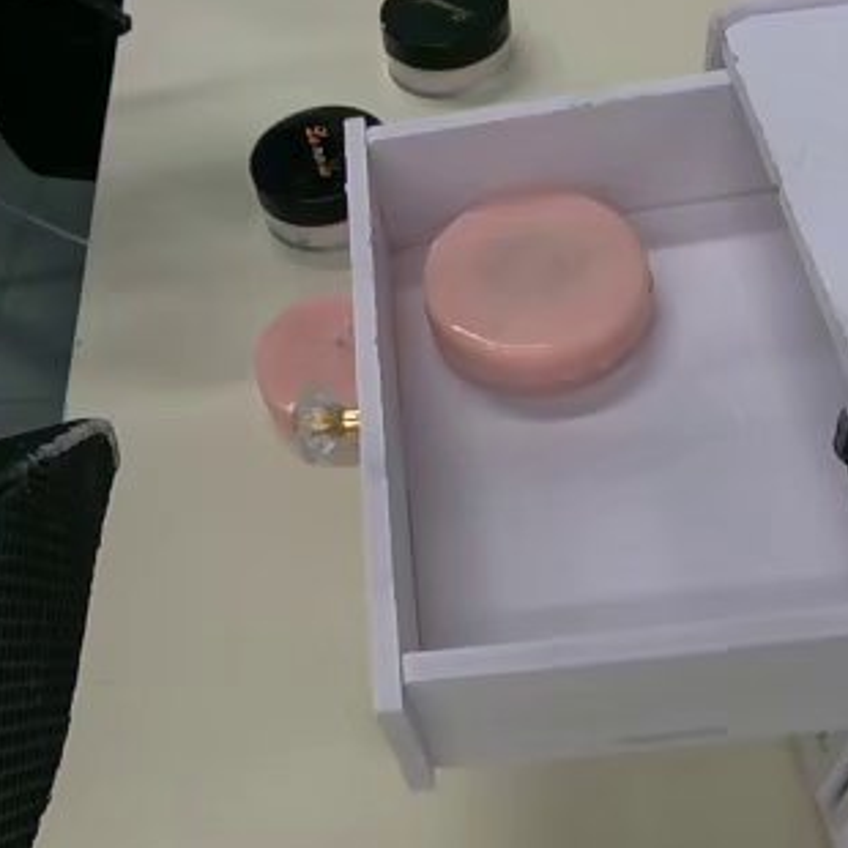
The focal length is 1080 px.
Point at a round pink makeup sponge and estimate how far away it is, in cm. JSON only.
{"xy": [537, 277], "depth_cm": 25.4}
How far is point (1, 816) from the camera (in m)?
0.073
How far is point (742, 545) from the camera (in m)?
0.224
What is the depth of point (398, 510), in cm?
20.9
